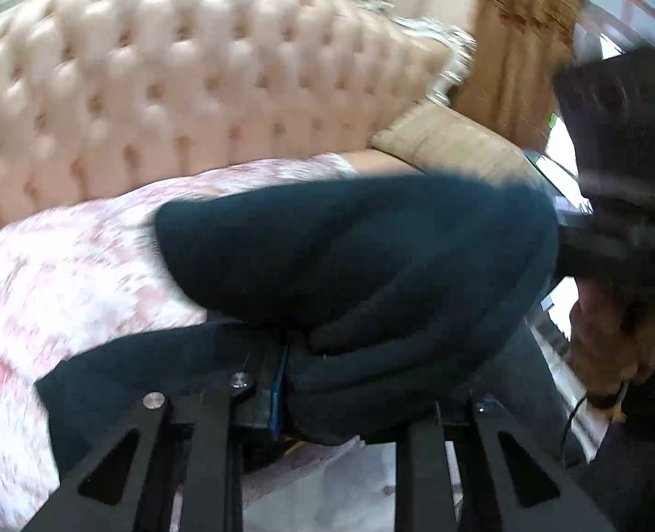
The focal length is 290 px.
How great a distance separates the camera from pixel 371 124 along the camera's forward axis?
2.821 ft

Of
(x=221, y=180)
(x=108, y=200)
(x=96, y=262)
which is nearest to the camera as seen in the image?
(x=96, y=262)

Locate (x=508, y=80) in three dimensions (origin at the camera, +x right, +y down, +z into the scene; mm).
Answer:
(742, -742, 782)

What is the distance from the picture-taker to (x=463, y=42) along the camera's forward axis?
840 mm

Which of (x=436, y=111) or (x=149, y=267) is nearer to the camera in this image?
(x=149, y=267)

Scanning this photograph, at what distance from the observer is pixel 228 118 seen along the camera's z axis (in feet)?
1.979

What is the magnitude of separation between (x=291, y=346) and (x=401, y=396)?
4.1 cm

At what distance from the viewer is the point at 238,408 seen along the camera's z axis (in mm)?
67

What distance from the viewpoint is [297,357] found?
3.43 inches

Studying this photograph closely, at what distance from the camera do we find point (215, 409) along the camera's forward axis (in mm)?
63

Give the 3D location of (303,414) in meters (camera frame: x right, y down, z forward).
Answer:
(-0.007, 0.045, 0.076)

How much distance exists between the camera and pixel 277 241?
3.06 inches

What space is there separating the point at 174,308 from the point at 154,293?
0.040m

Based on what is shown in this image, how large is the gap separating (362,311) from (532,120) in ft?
4.018

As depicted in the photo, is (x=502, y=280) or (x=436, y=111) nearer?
(x=502, y=280)

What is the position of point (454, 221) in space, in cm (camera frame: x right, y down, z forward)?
(3.4, -1.2, 7.0)

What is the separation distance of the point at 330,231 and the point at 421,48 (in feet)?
3.591

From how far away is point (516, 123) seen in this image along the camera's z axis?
85.3 centimetres

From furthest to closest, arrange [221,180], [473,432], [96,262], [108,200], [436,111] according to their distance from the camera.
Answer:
[436,111] > [221,180] > [108,200] > [96,262] > [473,432]

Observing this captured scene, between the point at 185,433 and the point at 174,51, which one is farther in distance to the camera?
the point at 174,51

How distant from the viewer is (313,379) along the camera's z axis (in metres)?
0.077

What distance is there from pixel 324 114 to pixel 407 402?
0.840 m

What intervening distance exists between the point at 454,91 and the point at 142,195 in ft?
4.075
